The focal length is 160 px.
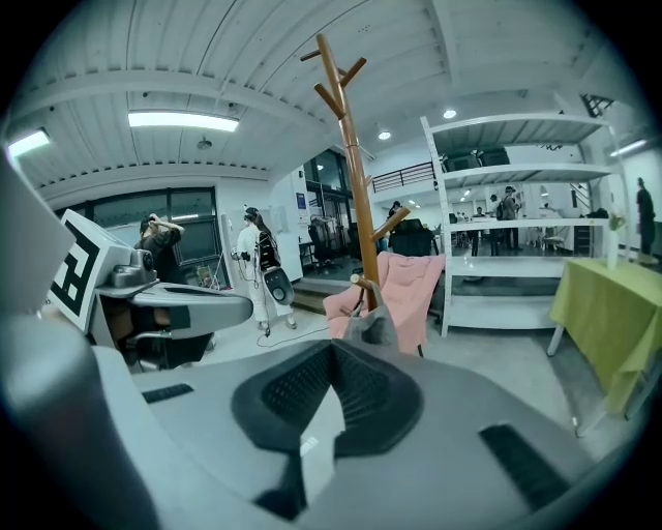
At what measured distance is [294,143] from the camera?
224.9 cm

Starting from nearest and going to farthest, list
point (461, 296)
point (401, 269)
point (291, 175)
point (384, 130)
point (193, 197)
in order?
point (401, 269) < point (461, 296) < point (193, 197) < point (291, 175) < point (384, 130)

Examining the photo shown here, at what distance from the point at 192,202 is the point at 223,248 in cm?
112.9

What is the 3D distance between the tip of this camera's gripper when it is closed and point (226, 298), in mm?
92

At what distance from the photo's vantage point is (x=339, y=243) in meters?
5.052

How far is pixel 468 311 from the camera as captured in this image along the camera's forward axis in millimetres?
1204

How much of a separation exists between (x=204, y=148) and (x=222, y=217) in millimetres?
1220

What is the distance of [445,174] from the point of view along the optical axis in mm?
944

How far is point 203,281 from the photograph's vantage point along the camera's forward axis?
2517mm

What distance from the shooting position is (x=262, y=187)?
9.937 feet

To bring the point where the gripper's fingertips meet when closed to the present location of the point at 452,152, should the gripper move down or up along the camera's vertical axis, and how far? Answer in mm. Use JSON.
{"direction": "up", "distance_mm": 977}

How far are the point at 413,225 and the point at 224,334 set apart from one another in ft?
9.529

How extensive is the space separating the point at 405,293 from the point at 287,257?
2.509 m

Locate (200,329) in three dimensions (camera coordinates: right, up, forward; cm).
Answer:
(-10.5, -5.2, 9.6)

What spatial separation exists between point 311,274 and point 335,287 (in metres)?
1.130

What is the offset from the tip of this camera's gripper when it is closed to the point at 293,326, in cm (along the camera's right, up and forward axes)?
(-48.9, -75.3, 177.6)

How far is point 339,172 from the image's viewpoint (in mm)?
5366

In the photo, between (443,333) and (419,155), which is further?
(419,155)

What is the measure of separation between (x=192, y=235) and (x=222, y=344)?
210.3 cm

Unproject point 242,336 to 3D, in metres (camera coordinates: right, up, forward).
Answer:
(-1.192, -0.978, 1.802)

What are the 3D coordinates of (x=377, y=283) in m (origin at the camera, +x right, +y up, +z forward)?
(0.095, -0.041, 0.320)

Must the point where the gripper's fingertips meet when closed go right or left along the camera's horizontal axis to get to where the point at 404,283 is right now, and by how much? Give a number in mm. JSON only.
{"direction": "right", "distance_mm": 524}

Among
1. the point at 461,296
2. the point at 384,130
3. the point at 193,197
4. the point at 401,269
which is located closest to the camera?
the point at 401,269

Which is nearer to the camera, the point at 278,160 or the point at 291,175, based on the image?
the point at 278,160

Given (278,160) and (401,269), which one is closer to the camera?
(401,269)

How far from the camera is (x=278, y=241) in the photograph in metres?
2.925

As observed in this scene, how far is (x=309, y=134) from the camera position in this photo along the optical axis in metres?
2.069
